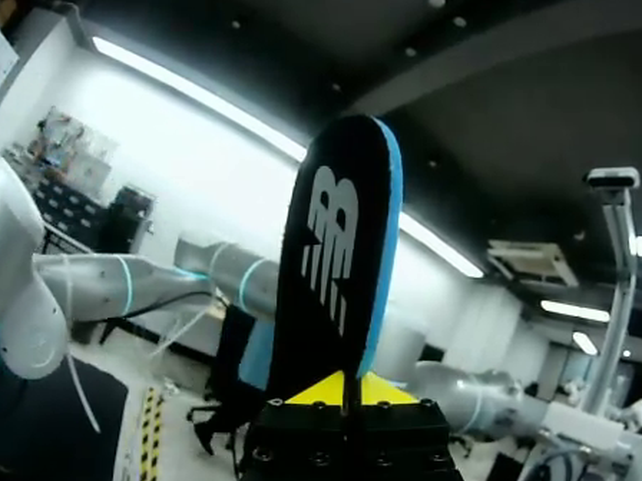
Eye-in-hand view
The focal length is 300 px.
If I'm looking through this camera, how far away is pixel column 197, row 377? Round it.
2.5 metres

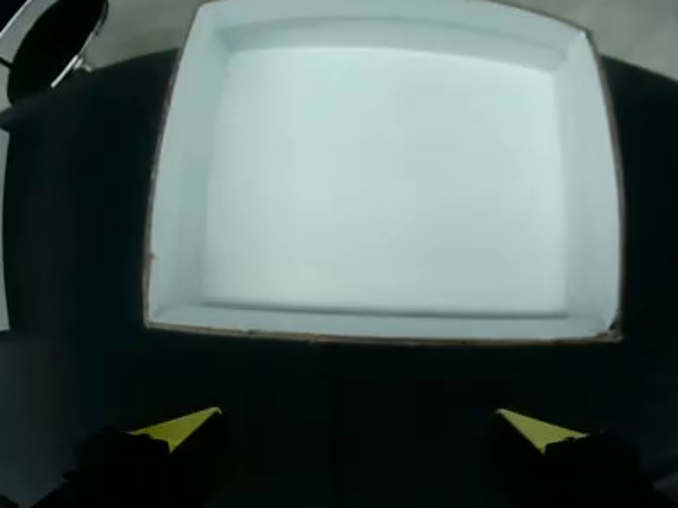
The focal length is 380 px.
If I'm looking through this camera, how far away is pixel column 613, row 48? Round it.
0.6 metres

